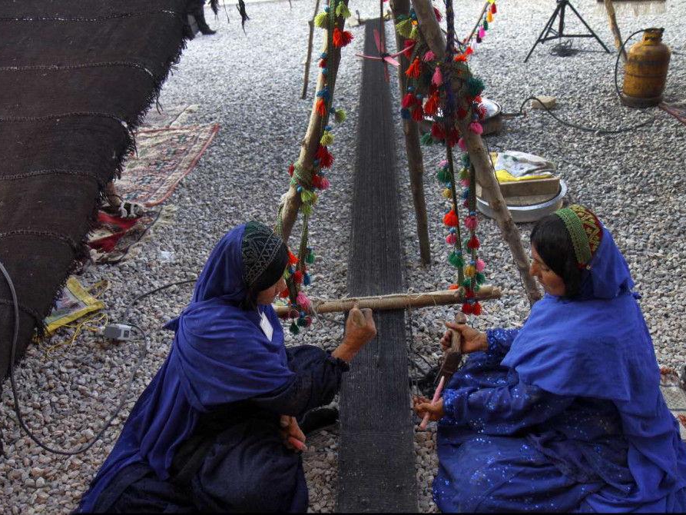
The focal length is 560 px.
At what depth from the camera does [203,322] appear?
6.02 feet

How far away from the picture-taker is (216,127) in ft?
20.0

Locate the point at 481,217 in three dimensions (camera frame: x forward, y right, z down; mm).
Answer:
(4173, 1025, -293)

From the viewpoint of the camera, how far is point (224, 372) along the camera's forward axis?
1.80 metres

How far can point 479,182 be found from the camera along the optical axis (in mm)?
2453

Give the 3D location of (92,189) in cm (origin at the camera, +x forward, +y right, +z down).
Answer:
(272, -122, -33)

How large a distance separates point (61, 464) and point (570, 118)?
5.09 meters

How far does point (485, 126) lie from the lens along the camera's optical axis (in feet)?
17.2

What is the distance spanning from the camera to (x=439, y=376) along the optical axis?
2514 mm

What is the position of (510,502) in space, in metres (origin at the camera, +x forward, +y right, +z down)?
(1.84, 0.55, 0.80)

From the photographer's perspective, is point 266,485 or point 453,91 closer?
point 266,485

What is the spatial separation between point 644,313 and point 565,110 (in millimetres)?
3196

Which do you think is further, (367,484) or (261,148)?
(261,148)

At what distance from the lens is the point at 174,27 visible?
137 inches

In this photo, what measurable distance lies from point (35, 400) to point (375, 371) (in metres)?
1.76

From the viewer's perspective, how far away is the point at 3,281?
7.41 feet

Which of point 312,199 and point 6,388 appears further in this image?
point 6,388

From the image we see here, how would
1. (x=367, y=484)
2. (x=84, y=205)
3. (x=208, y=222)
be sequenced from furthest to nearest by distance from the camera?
1. (x=208, y=222)
2. (x=84, y=205)
3. (x=367, y=484)

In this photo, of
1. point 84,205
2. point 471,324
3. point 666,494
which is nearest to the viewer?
point 666,494

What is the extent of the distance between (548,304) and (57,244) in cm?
206

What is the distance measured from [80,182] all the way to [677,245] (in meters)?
3.49

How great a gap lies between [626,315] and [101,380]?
101 inches

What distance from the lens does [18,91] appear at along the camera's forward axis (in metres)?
3.06
